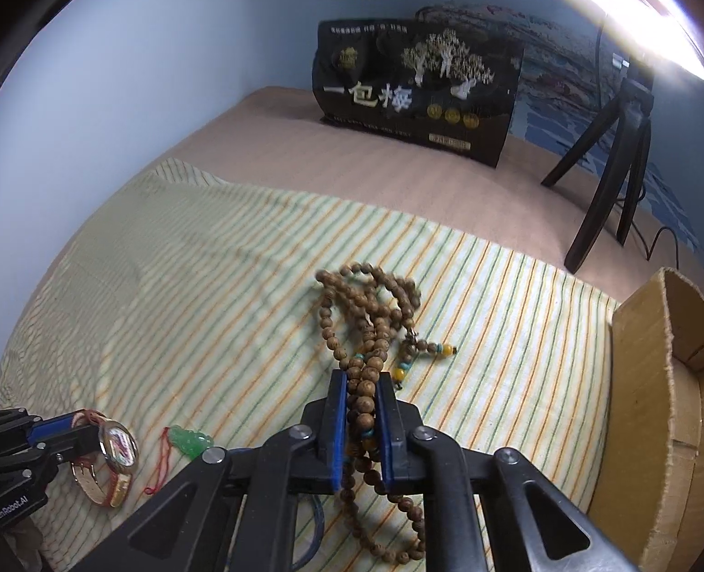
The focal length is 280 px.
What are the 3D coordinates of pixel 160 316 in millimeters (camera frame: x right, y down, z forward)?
(-135, 19, 163)

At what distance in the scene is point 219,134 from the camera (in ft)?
1.130

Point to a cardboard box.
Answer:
(659,398)

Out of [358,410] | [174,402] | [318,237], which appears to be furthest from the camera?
[318,237]

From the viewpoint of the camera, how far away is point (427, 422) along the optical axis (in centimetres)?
12.0

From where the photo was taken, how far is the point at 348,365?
127mm

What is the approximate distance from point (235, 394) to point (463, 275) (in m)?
0.153

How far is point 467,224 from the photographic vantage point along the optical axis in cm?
20.3

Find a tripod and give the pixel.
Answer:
(614,170)

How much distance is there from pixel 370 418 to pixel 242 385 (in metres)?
0.078

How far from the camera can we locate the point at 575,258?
7.04 inches

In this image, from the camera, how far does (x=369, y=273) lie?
0.166 m

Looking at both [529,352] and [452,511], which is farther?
[529,352]

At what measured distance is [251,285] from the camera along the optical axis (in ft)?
0.571

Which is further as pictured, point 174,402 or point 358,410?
point 174,402

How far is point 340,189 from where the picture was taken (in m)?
0.233

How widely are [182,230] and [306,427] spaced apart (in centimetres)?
21.3

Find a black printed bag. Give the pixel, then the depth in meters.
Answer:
(417, 102), 0.250 meters

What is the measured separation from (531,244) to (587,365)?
10.6cm

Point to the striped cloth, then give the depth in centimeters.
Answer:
[217, 261], 18.8 centimeters

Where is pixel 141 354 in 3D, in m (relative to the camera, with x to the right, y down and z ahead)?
(-0.142, 0.043, 0.147)
